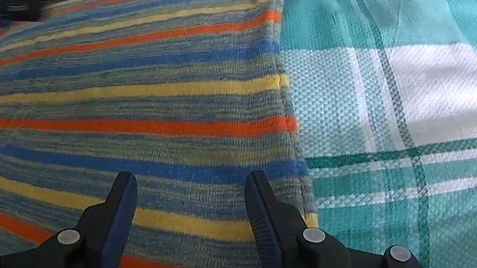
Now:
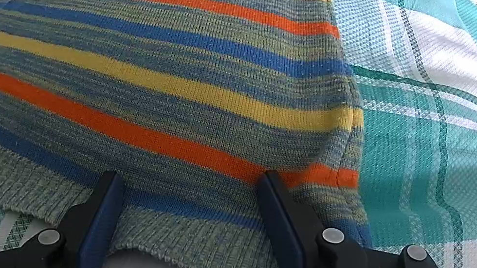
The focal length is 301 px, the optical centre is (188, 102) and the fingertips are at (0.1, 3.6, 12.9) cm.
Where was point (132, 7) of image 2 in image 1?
[97, 141]
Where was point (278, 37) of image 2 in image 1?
[227, 147]
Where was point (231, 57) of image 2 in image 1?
[181, 182]
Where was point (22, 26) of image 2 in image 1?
[17, 172]
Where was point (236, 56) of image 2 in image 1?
[186, 179]
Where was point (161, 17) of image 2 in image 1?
[121, 149]
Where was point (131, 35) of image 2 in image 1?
[97, 170]
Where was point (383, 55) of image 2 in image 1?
[354, 128]
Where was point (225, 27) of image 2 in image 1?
[175, 149]
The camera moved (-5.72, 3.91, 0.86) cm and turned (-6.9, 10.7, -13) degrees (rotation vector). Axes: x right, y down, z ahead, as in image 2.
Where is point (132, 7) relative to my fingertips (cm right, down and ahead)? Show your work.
Same point in image 1: (97, 141)
Lens distortion: small
Without the rotation = (97, 141) rotated by (6.9, -10.7, 13) degrees = (29, 77)
Parallax in x = 29 - 132 = -103 px
Pixels from centre = 29 - 188 = -159 px
Depth = (focal length * move right - pixels from centre * move ahead) / parallax = (301 * (-5.72) - (-159) * 0.86) / (-103) = (-1721.72 - (-136.74)) / (-103) = -1584.98 / (-103) = 15.4 cm
Right of the camera ~ -3.0 cm
Down from the camera ~ -5.1 cm
From the fingertips = (right, down, depth) - fingertips = (-3.0, -5.1, 15.4) - (0.1, 3.6, 12.9) = (-3.1, -8.7, 2.5) cm
Would closing now pinch that exact spot? no
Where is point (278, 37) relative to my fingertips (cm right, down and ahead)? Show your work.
Same point in image 1: (227, 147)
Lens distortion: small
Without the rotation = (227, 147) rotated by (6.9, -10.7, 13) degrees = (164, 112)
Parallax in x = 164 - 278 = -114 px
Pixels from centre = 164 - 188 = -24 px
Depth = (focal length * move right - pixels from centre * move ahead) / parallax = (301 * (-5.72) - (-24) * 0.86) / (-114) = (-1721.72 - (-20.64)) / (-114) = -1701.08 / (-114) = 14.9 cm
Right of the camera ~ 4.7 cm
Down from the camera ~ -3.4 cm
From the fingertips = (right, down, depth) - fingertips = (4.7, -3.4, 14.9) - (0.1, 3.6, 12.9) = (4.6, -7.0, 2.0) cm
Would closing now pinch that exact spot? no
